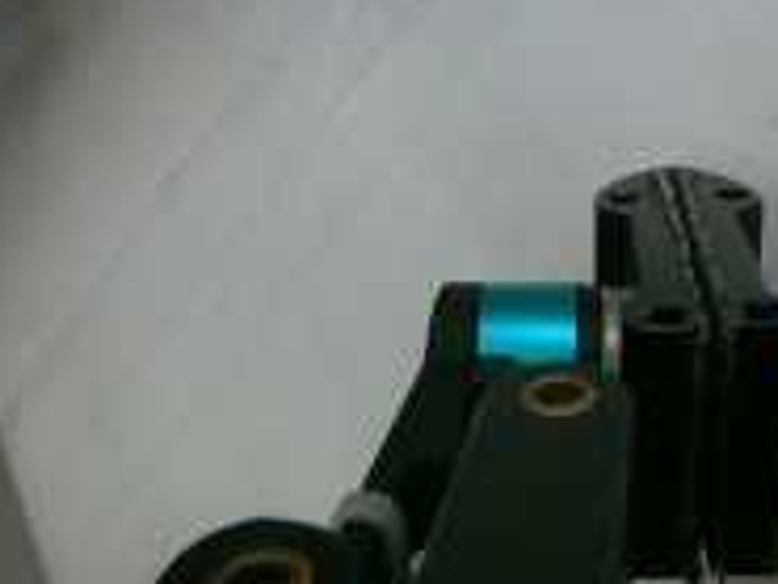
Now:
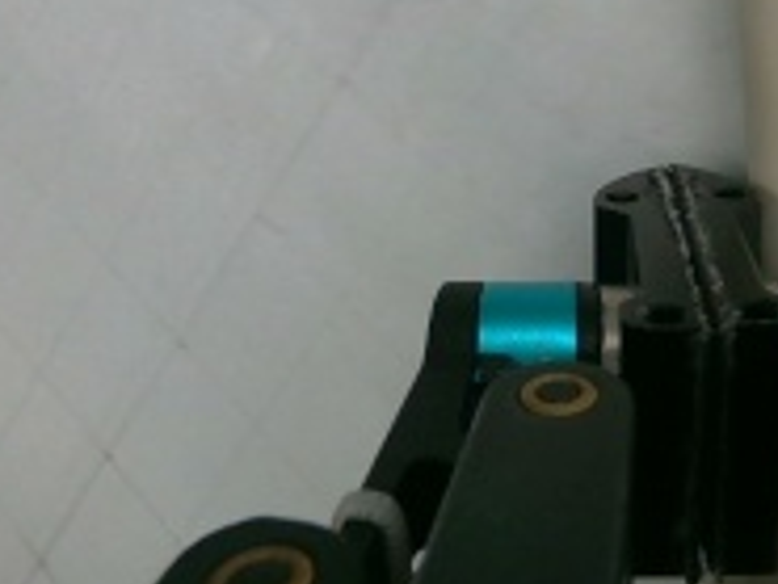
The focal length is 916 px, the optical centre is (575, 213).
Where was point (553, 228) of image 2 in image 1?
moved
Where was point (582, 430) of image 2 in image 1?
on the gripper
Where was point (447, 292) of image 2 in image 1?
on the gripper
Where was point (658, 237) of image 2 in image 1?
on the gripper
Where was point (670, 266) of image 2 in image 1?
on the gripper
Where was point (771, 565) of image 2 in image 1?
on the gripper
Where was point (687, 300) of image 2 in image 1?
on the gripper
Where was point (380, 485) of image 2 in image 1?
on the gripper
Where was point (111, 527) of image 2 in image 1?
out of view
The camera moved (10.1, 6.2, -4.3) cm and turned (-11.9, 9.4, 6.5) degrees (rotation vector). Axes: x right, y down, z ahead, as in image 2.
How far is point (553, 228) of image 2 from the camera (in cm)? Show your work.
Match in image 1: it moved, so can't triangulate
Estimated depth: about 11.8 cm
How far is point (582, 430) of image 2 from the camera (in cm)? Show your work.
Match in image 1: it moves with the camera, so can't triangulate
Estimated depth: about 6.7 cm
